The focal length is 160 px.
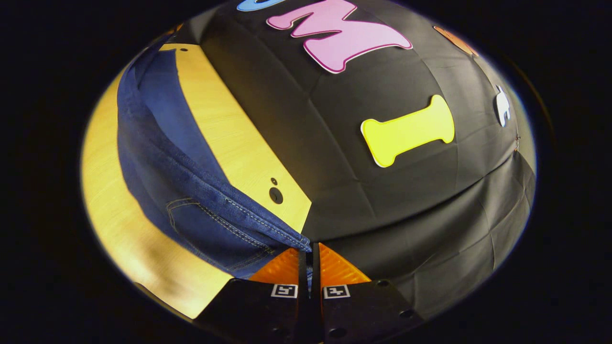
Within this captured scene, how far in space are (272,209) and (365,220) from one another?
34.5 centimetres

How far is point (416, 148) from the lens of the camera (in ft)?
1.06

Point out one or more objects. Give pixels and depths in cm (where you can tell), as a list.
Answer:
- jeans (191, 215)
- wall (407, 201): 42.2 cm
- counter (229, 138): 37.3 cm

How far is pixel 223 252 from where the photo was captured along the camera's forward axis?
13.7 centimetres

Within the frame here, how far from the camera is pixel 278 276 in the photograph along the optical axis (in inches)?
2.90

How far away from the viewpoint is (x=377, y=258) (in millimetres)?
441

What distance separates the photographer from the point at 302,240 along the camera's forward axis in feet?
0.39

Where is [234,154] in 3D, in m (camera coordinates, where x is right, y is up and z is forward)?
(-0.189, 0.064, 0.366)

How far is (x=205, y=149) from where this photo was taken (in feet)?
0.93

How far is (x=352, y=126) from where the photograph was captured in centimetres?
34.7

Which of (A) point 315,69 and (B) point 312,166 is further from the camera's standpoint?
(B) point 312,166

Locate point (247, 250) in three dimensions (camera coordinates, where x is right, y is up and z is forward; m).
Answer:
(-0.062, -0.089, 0.136)

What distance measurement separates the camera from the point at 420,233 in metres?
0.40

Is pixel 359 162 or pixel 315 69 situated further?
pixel 359 162

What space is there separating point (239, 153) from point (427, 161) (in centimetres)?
52.5

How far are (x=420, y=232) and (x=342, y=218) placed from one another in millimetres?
316

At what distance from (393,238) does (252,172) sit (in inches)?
21.16

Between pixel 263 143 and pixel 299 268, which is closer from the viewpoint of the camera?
pixel 299 268
